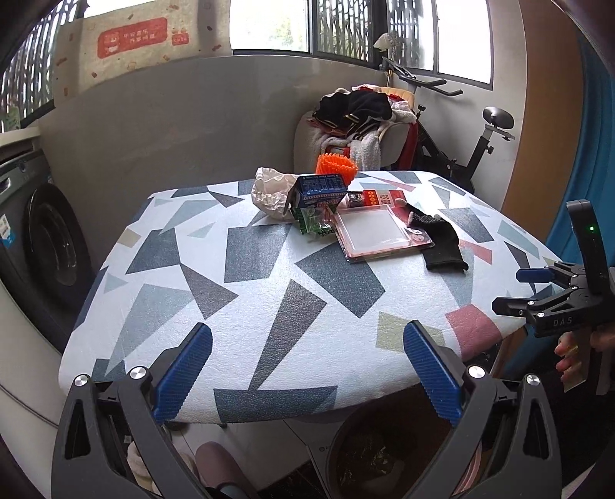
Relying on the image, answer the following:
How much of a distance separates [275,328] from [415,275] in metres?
0.209

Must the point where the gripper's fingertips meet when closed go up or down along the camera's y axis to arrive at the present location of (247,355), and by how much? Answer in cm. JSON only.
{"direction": "down", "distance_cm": 7.0}

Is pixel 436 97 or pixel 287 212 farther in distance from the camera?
pixel 436 97

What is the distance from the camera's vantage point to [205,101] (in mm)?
888

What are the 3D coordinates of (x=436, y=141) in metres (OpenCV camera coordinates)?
(0.983, -0.859, 1.435)

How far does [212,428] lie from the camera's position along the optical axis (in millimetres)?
521

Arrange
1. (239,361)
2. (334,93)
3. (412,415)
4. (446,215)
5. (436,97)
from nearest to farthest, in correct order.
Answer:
1. (239,361)
2. (412,415)
3. (446,215)
4. (334,93)
5. (436,97)

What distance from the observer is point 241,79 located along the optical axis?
927 millimetres

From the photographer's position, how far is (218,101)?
0.929m

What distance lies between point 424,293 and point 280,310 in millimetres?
192

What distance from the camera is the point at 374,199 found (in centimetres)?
44.1

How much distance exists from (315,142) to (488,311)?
46.33 inches

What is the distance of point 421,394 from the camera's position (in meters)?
0.317

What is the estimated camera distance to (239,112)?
1.029 m

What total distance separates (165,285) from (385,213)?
0.378 m

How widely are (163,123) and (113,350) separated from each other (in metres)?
1.039

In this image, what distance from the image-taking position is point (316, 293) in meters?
0.298

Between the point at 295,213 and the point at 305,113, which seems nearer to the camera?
the point at 295,213

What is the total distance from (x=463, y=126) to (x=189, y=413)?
6.250 feet

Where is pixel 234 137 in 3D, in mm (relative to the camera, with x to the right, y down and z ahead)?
(-376, -620, 1095)

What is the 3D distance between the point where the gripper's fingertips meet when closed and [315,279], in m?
0.188

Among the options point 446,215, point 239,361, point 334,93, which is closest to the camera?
point 239,361

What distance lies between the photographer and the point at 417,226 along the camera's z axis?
1.257 feet

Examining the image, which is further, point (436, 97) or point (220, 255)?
point (436, 97)

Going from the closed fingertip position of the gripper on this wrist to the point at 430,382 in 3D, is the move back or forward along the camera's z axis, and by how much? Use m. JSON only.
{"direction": "back", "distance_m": 0.053}

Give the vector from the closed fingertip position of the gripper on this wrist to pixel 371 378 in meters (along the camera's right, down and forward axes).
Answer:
(0.065, 0.087, 0.076)

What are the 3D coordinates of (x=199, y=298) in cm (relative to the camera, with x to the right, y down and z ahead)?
(-14.2, 5.8, 29.0)
